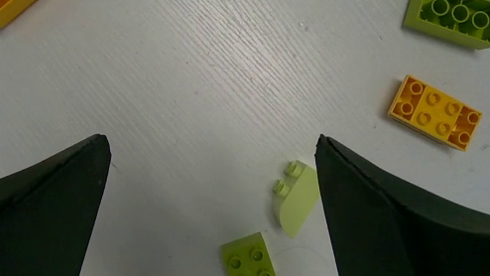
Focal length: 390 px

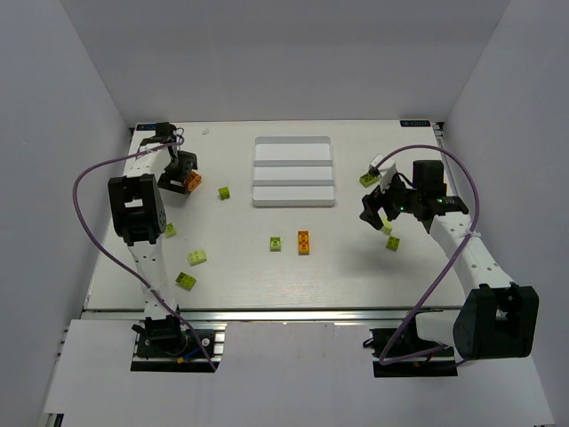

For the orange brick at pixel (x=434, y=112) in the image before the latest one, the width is 33 millimeters.
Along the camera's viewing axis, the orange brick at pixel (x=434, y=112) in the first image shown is 280 millimeters out.
